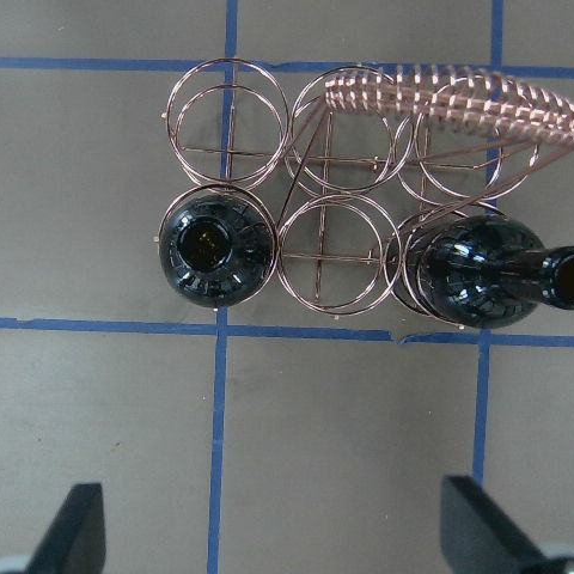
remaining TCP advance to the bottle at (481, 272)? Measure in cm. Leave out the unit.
16.3

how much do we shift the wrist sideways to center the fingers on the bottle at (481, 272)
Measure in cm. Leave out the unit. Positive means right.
+13.4

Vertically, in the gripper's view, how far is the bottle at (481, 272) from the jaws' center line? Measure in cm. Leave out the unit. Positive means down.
-5.2

